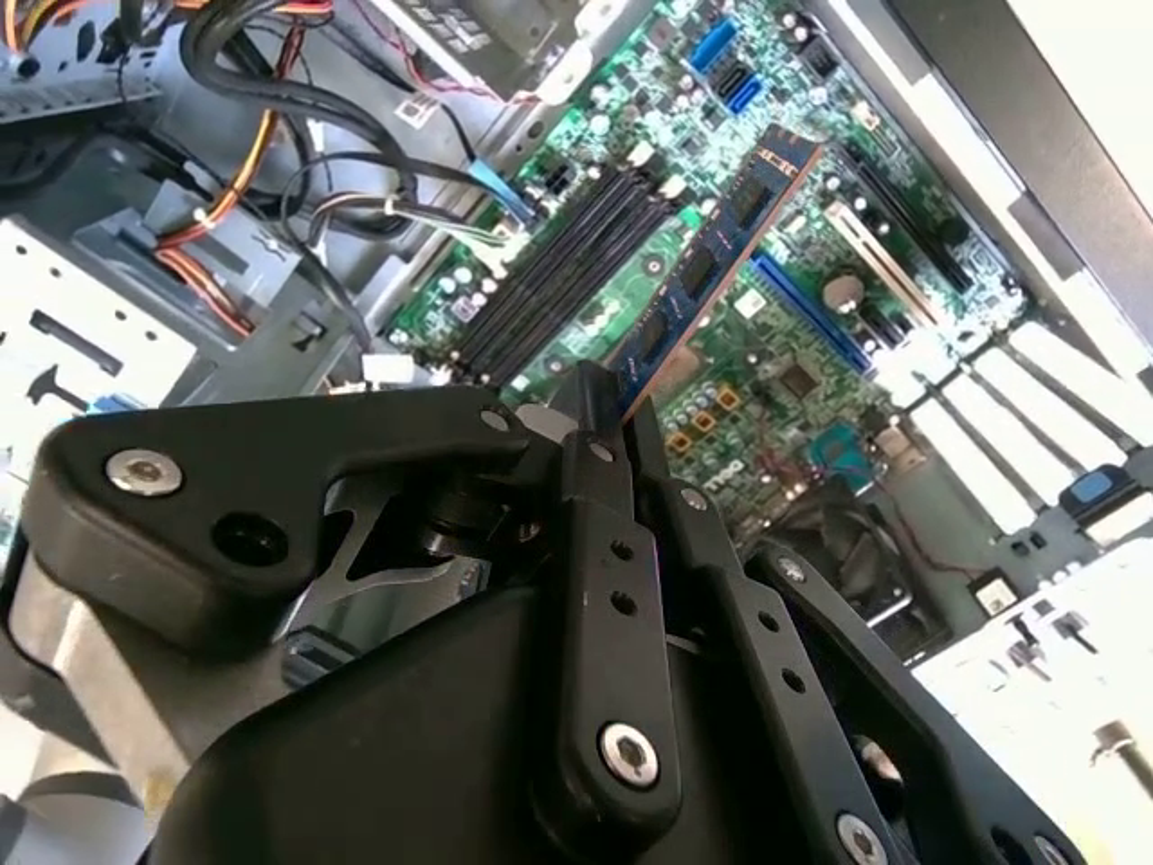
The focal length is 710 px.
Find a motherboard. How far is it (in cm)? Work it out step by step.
Pixel: (874, 287)
Opposite edges: (551, 132), (873, 430)
Span in the image = √((873 − 551)² + (430 − 132)²) = 439 px
Actual span ≈ 23.3 cm
Distance = focal length × actual span / span in the image = 710 × 23.3 / 439 = 37.7 cm
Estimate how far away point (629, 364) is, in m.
0.15
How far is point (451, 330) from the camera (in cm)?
37.6
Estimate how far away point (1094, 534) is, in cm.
27.2
